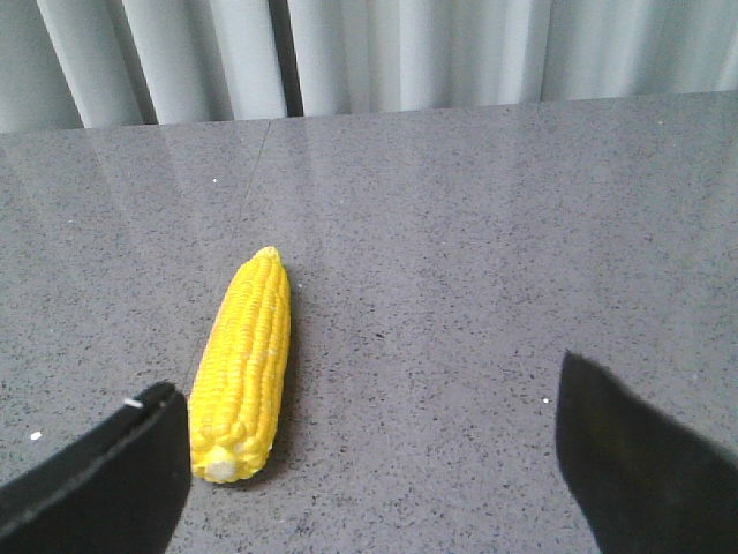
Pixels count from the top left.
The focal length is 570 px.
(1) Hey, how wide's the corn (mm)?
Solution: 46 mm
